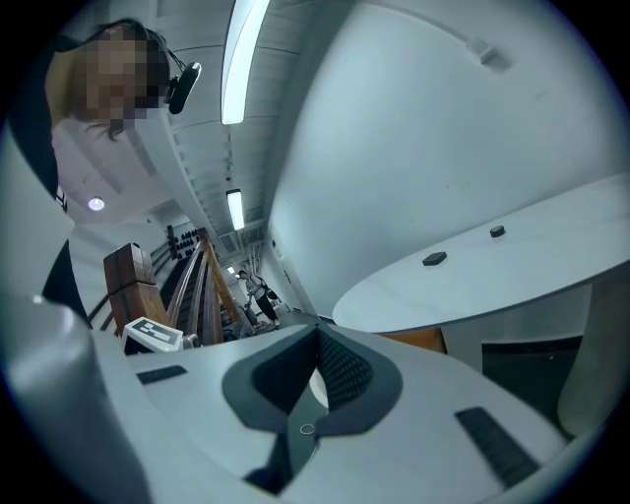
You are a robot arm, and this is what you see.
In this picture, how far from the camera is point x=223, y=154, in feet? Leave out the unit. 4.8
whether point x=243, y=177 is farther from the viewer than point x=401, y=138 yes
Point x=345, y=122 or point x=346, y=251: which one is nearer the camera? point x=345, y=122
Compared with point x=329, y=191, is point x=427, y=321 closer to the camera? yes
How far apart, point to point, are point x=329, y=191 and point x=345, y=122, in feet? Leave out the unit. 1.8
